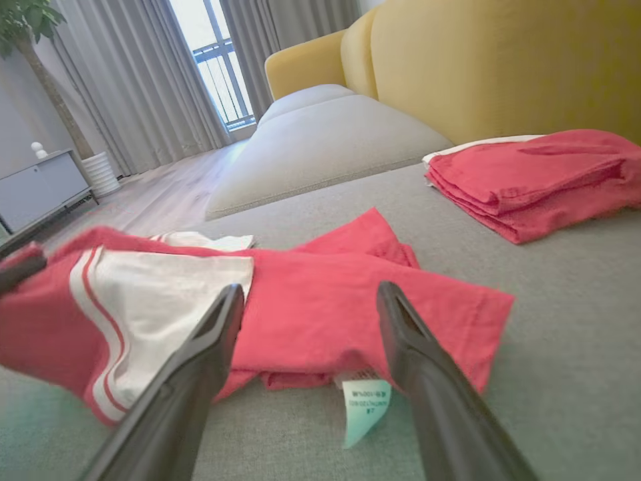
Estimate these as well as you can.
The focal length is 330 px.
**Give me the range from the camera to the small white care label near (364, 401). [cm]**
16.1 centimetres

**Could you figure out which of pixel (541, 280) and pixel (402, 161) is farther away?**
pixel (402, 161)

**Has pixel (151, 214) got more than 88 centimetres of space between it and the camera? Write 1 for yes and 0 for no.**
1

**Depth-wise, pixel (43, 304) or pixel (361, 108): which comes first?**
pixel (43, 304)

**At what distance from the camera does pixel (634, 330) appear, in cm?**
17.9 centimetres

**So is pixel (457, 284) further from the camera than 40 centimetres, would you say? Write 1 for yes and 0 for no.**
0

